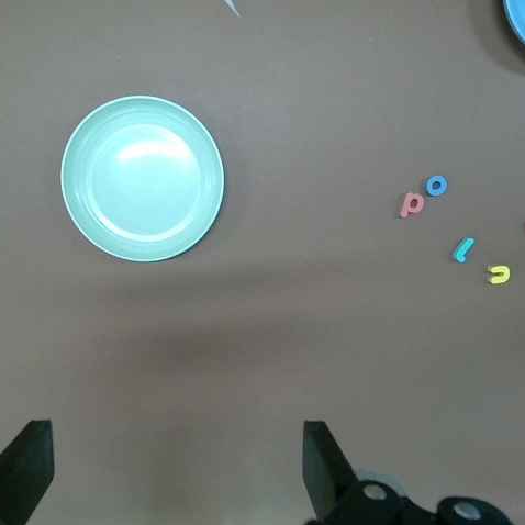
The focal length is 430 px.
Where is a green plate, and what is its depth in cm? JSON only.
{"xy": [142, 170], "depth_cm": 53.0}
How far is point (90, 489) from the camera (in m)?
0.63
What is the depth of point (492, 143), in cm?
52.6
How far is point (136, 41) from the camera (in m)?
0.51
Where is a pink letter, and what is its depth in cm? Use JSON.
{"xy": [413, 203], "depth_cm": 54.1}
